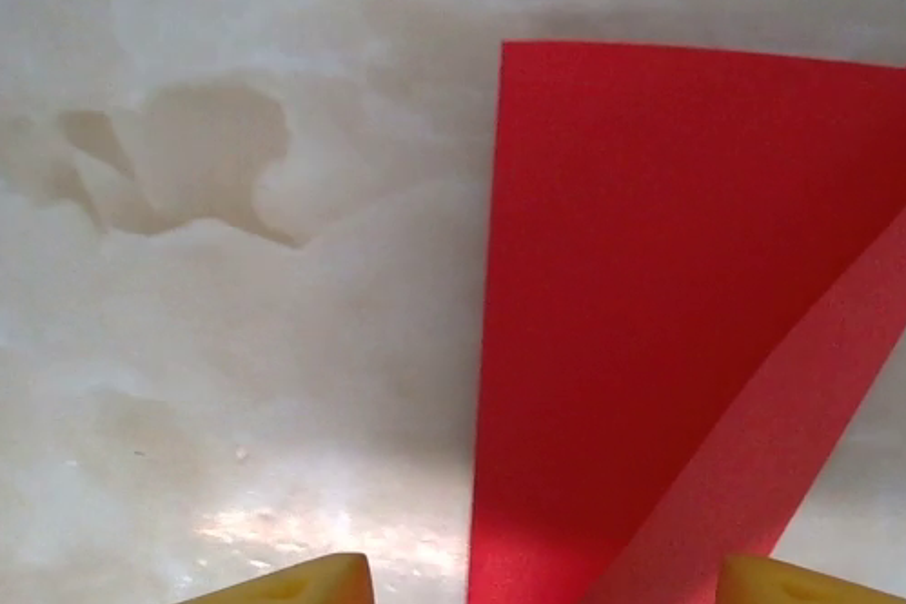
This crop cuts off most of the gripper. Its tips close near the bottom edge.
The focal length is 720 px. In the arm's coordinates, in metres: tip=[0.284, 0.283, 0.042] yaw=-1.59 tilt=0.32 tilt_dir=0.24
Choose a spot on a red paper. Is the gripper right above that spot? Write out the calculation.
Red paper: pixel (725, 224)
Going straight down, the gripper lands at: (560, 496)
Gap right in the image ≈ 0.027 m
Gap up in the image ≈ 0.048 m
Image right, in the arm's axes = (cos(yaw), sin(yaw)) = (cos(-1.59), sin(-1.59)) = (-0.019, -1.000)
Image up, in the arm's axes = (-sin(yaw), cos(yaw)) = (1.000, -0.019)
Move = gap right × image right + gap up × image up = 0.027 × (-0.019, -1.000) + 0.048 × (1.000, -0.019) = (0.047, -0.028) m
New position = tip + move = (0.284, 0.283) + (0.047, -0.028) = (0.331, 0.255) m
Distance to move = √(0.047² + (-0.028)²) = 0.055 m
Lined up (within 0.02 m)? 0.055 ≥ 0.02, so no
